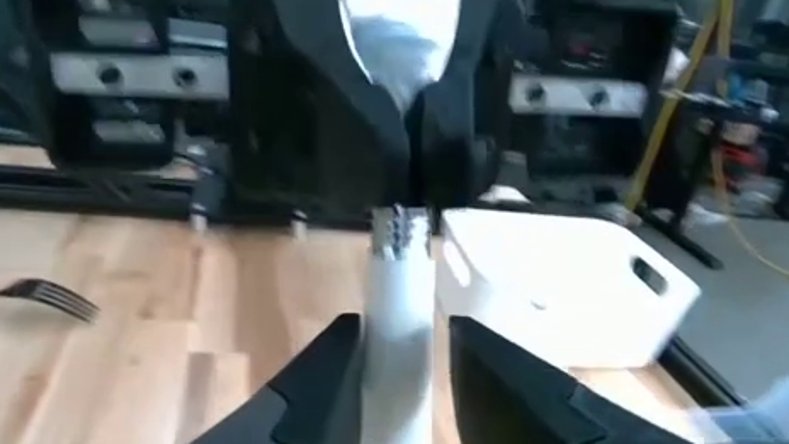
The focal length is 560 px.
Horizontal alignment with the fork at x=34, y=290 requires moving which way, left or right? left
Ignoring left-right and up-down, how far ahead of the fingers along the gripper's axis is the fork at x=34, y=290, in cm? 28.4 cm
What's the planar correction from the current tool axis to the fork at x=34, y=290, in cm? left: 25.9 cm and down: 12.6 cm
